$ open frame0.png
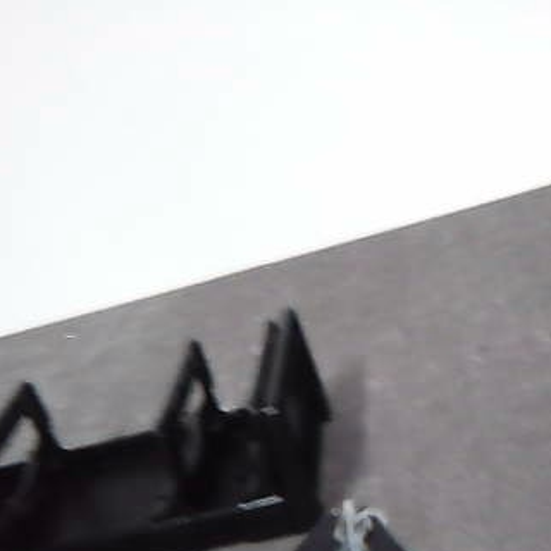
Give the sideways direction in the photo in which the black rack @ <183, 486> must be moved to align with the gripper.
right
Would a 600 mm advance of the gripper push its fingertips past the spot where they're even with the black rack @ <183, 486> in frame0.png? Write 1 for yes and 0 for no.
1
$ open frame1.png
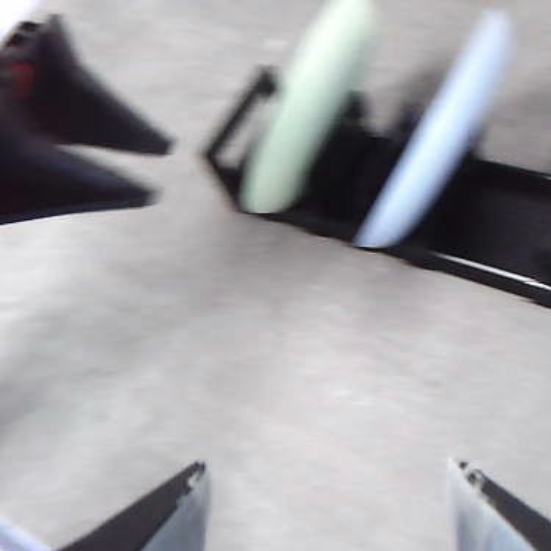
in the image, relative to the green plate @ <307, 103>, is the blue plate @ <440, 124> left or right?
right
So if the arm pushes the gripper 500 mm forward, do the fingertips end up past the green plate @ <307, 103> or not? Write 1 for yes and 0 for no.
1
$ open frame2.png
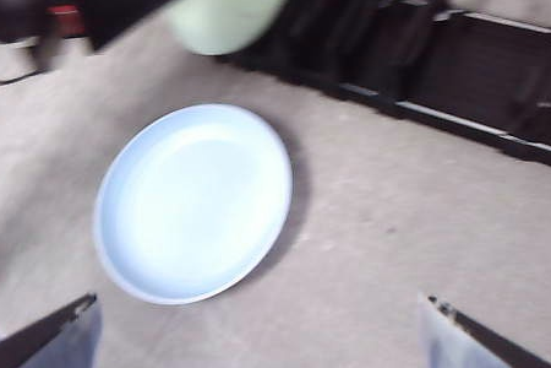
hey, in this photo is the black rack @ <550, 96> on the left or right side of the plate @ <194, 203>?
right
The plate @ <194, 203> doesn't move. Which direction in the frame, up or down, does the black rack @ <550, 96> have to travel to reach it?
down
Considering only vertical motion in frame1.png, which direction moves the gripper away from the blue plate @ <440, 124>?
down
